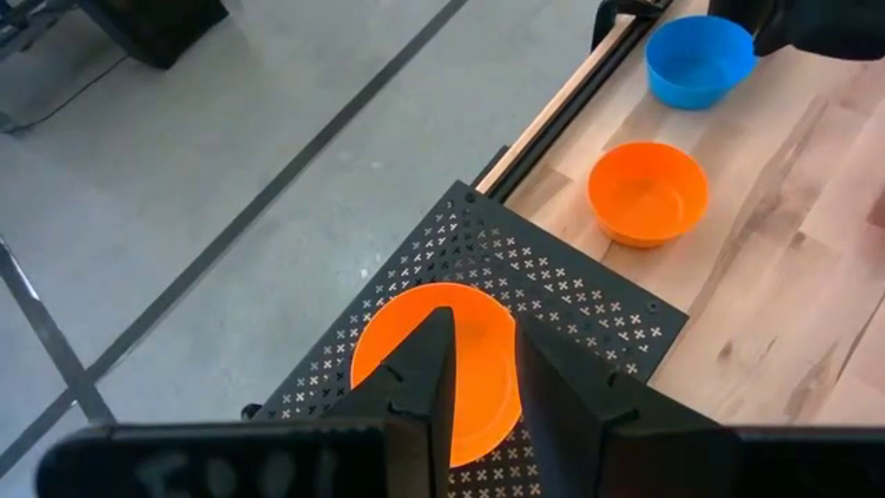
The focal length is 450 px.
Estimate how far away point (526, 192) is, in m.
0.541
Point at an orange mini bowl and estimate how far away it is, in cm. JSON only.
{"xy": [646, 184], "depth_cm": 50.4}
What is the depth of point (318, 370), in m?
0.354
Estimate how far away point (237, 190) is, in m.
1.780
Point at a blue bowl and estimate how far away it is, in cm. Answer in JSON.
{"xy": [699, 49], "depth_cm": 56.2}
